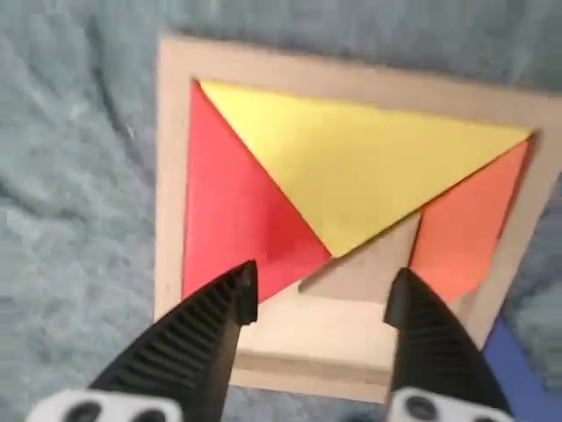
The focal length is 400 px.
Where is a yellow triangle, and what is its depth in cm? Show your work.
Position in the image: (356, 166)
Opposite edges: (343, 254), (365, 106)
Apparent size = √((365 - 343)² + (254 - 106)²) = 150 px
Actual size ≈ 5.0 cm
Distance = focal length × actual size / apparent size = 400 × 5.0 / 150 = 13.3 cm
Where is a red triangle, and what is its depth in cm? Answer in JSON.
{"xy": [241, 220], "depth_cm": 13.1}
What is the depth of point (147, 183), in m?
0.136
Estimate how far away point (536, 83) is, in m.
0.119
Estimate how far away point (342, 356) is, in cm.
16.0
